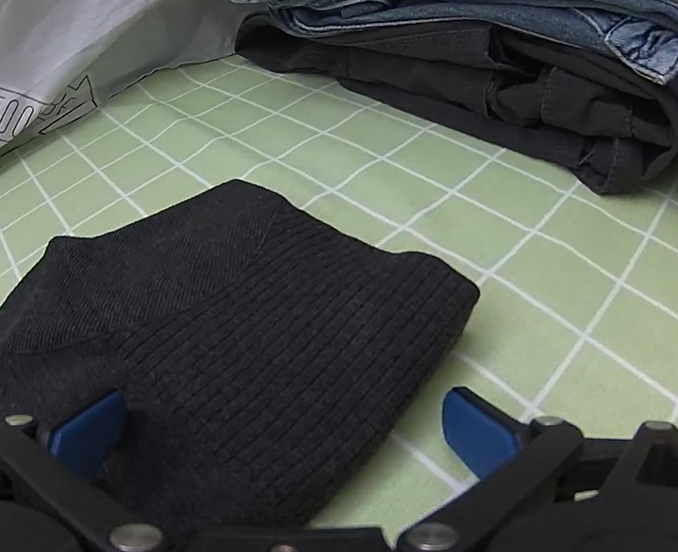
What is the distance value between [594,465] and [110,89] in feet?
1.347

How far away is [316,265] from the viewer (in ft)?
0.584

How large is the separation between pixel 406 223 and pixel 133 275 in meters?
0.121

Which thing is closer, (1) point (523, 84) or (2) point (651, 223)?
(2) point (651, 223)

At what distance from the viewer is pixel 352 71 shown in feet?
1.029

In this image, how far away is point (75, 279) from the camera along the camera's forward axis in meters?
0.178

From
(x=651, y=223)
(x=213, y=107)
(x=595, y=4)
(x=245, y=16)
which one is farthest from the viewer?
(x=245, y=16)

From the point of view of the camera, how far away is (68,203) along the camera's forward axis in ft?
0.902

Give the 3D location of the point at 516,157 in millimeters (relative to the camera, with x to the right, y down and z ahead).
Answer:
(97, -63, 258)

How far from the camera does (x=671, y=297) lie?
0.598 ft

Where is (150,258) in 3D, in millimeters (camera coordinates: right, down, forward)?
(-73, -7, 188)

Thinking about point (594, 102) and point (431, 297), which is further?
point (594, 102)

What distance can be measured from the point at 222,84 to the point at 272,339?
27.7cm

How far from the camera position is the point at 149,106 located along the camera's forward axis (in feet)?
1.152

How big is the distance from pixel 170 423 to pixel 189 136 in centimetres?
22.0

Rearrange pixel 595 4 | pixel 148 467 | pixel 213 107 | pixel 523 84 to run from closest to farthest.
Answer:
pixel 148 467 → pixel 595 4 → pixel 523 84 → pixel 213 107

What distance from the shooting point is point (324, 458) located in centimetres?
13.5

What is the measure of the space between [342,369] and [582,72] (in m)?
0.192

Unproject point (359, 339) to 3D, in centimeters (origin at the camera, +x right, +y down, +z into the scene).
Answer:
(0.6, 1.9, 15.5)

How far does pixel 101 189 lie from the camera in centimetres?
28.0

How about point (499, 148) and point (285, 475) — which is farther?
point (499, 148)

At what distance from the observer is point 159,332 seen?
0.529ft

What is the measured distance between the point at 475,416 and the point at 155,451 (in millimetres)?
87
